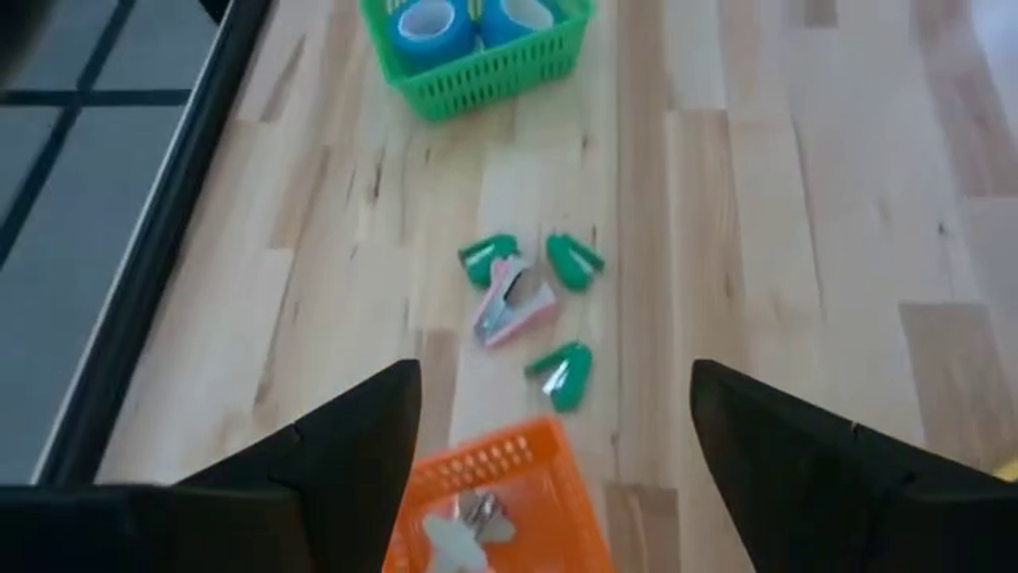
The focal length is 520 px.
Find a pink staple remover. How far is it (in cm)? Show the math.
Pixel: (503, 319)
Edges: (491, 267), (522, 330)
Size in the image = sqrt((522 - 491)^2 + (330 - 267)^2) = 70 px
Real size: about 4.3 cm
Depth = focal length * real size / size in the image = 520 * 4.3 / 70 = 31.9 cm
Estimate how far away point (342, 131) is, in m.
0.41
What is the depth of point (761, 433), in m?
0.08
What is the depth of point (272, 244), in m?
0.38
